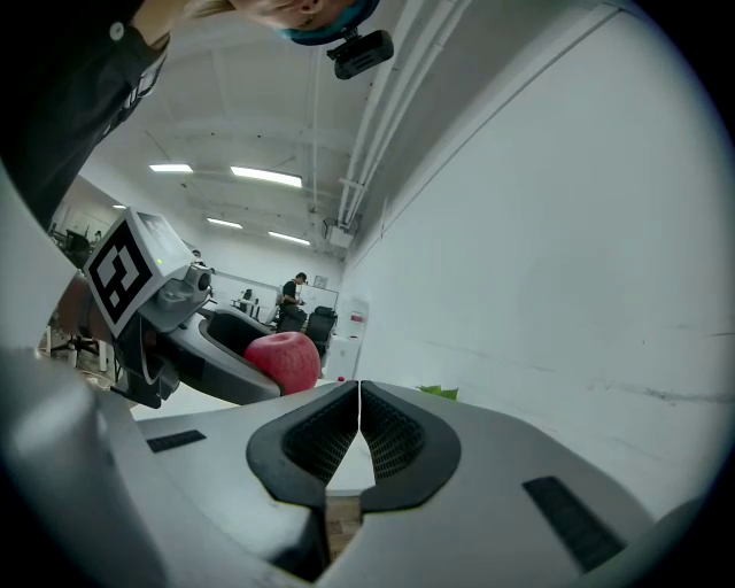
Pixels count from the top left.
Operator: The spot at pixel x=384, y=299 further away than the spot at pixel x=345, y=182?
Robot: no
Operator: Report the depth value at the spot at pixel x=355, y=350. Roughly is fine.
Robot: ~1.7m
Operator: what is distance of the spot at pixel x=388, y=370 to the camera
Roughly is fine.
Robot: ~1.0m
Operator: What is the depth value of the spot at pixel x=391, y=306? Roughly is fine.
Robot: ~1.3m
Operator: Estimate the camera's range to the spot at pixel x=287, y=317. Roughly is fine.
Robot: ~2.1m
Operator: Please give distance of the spot at pixel x=345, y=182 from the spot at pixel x=384, y=299. Roughly is fine.
Robot: ~1.5m
